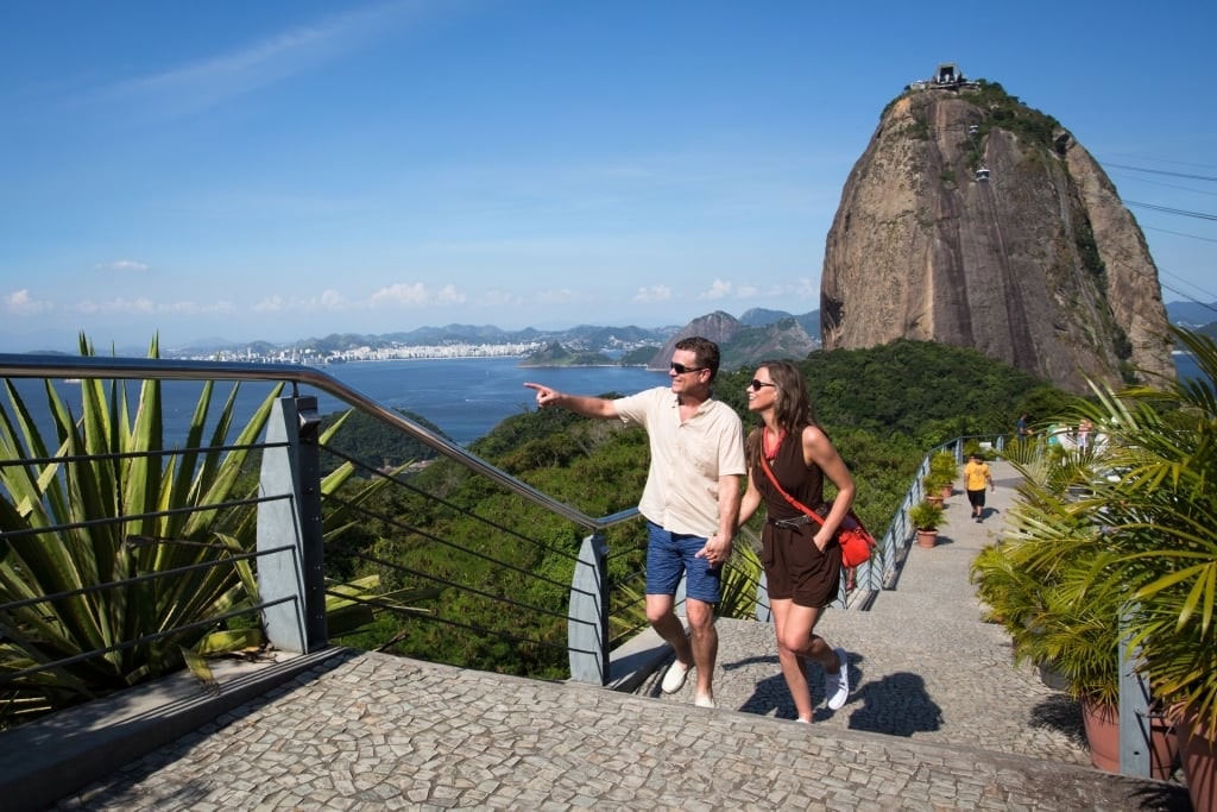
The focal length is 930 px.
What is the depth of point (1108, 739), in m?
3.371
